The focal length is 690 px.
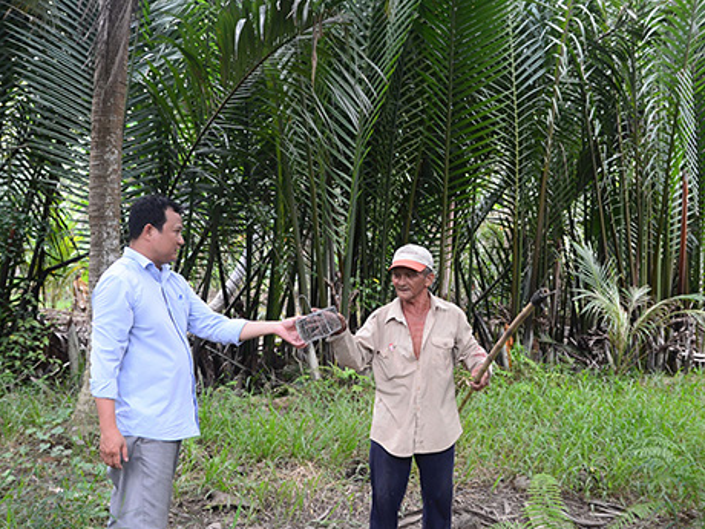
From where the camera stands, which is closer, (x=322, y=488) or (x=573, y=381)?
(x=322, y=488)

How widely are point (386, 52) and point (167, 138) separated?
1.78 meters

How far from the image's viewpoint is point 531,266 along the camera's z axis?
6.20 m

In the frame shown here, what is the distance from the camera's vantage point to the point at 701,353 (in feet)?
20.9

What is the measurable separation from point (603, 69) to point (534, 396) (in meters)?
3.14

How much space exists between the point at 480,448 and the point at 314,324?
183 cm

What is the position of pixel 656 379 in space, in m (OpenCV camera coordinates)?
(2.54, 0.96, 5.76)

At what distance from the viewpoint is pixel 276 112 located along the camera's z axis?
15.7ft

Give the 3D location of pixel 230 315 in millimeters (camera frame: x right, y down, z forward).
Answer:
(-1124, 467, 6345)

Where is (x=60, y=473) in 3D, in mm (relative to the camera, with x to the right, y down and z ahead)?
(-1488, 1062, 3485)

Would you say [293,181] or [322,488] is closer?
[322,488]

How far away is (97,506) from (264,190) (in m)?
3.28

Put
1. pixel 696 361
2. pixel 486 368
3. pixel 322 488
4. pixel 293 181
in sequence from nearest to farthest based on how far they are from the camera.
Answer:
pixel 486 368 < pixel 322 488 < pixel 293 181 < pixel 696 361

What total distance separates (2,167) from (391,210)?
3.23m

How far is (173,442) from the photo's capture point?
7.52 ft

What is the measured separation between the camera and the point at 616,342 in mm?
5945

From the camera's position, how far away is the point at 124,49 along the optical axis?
383cm

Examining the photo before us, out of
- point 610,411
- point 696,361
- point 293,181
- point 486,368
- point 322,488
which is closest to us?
point 486,368

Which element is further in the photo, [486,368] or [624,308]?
[624,308]

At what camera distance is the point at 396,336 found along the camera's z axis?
2756 mm

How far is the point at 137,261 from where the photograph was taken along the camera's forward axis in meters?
2.33

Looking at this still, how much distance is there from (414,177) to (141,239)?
3705mm

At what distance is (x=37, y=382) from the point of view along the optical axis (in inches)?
185
